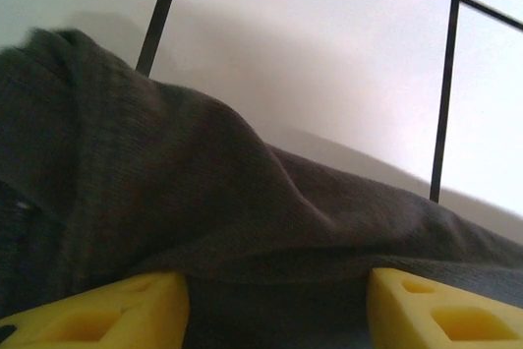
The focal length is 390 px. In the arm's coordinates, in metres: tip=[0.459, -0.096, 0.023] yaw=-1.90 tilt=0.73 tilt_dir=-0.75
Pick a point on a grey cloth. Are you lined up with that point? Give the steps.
Grey cloth: pixel (117, 174)
Where the gripper would land if lowered vertically: (275, 286)
Gap right in the image ≈ -0.037 m
Gap up in the image ≈ 0.025 m
Image right, in the arm's axes = (cos(yaw), sin(yaw)) = (cos(-1.90), sin(-1.90)) = (-0.323, -0.946)
Image up, in the arm's axes = (-sin(yaw), cos(yaw)) = (0.946, -0.323)
Move = gap right × image right + gap up × image up = -0.037 × (-0.323, -0.946) + 0.025 × (0.946, -0.323) = (0.036, 0.027) m
Goal = tip + move = (0.459, -0.096) + (0.036, 0.027) = (0.495, -0.069) m
Distance to move = √(0.036² + 0.027²) = 0.045 m
Lined up (within 0.02 m)? 0.045 ≥ 0.02, so no
